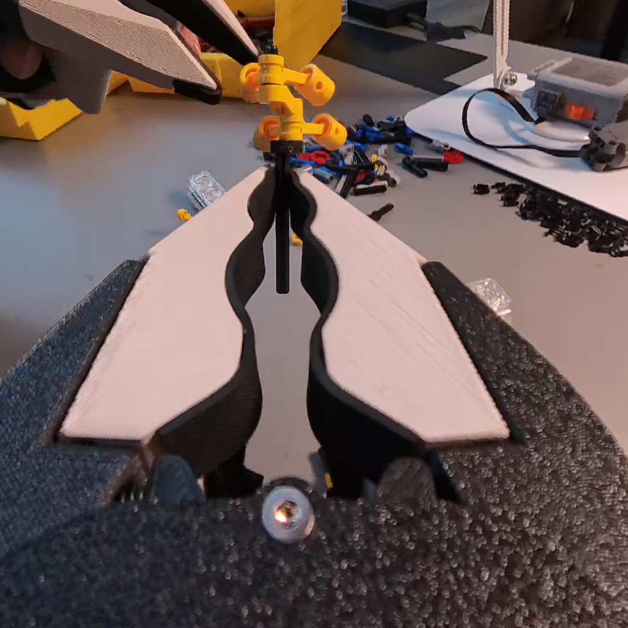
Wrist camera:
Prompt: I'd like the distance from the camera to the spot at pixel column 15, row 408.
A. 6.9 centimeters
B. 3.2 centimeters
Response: A. 6.9 centimeters

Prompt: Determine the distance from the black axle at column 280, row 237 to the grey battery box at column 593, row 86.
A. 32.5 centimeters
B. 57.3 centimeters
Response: A. 32.5 centimeters

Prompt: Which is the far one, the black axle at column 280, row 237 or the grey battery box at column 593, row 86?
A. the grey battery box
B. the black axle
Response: A. the grey battery box

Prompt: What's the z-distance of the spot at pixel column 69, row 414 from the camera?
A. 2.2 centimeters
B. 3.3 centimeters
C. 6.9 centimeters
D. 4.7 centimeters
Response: C. 6.9 centimeters

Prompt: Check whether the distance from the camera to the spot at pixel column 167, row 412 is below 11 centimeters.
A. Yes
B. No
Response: A. Yes

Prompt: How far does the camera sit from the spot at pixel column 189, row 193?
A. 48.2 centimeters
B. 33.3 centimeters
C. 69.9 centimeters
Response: B. 33.3 centimeters

